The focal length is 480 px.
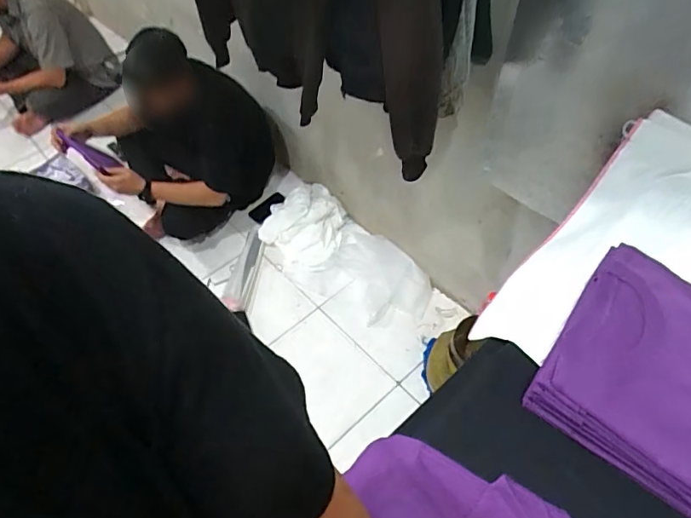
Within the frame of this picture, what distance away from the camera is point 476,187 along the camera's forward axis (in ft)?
4.381

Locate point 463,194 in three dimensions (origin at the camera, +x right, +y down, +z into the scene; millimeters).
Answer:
(341, -186, 1399)

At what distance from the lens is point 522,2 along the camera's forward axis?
990 millimetres

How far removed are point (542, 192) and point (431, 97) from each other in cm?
58.4

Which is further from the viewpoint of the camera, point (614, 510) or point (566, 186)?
point (566, 186)

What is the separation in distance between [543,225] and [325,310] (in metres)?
0.738

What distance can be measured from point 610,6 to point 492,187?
20.55 inches

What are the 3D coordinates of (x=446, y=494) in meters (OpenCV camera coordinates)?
(0.119, 0.278, 0.570)

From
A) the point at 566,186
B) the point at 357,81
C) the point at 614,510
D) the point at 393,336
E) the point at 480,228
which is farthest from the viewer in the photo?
the point at 393,336

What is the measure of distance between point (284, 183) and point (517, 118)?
1.070m

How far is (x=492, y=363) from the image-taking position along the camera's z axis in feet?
2.168

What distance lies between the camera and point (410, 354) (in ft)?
5.100

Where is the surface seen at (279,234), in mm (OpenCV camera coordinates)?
(-241, -89, 1779)

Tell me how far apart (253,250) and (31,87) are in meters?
1.206

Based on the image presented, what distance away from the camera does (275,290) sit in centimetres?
172.3

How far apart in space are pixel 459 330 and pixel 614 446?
80.5 cm

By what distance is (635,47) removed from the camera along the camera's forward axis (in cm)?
88.0

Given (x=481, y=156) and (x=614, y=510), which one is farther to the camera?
(x=481, y=156)

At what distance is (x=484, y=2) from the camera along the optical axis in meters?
1.120

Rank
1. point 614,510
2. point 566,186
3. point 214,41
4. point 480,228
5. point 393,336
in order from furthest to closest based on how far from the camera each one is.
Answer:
1. point 393,336
2. point 480,228
3. point 566,186
4. point 214,41
5. point 614,510

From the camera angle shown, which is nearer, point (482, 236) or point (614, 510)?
point (614, 510)

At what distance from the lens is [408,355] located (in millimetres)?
1554

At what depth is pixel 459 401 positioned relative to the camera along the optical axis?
691 millimetres
